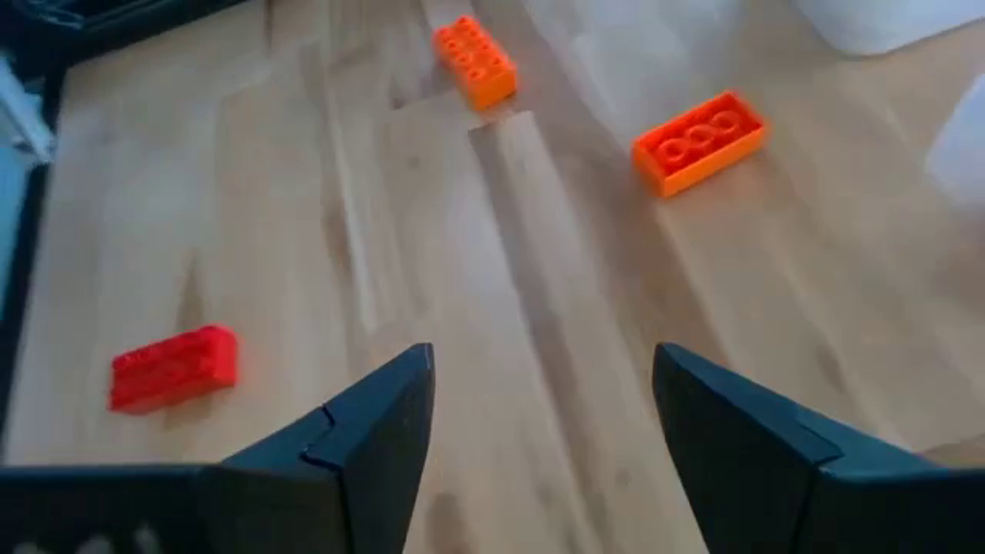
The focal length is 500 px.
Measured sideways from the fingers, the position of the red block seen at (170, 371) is 18.9 centimetres left.
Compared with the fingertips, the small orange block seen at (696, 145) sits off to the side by 9.2 centimetres right.
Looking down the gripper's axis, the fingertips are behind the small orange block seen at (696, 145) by 17.9 centimetres.
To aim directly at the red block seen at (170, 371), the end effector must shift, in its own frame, down.
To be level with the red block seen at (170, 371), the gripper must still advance 13.3 centimetres.
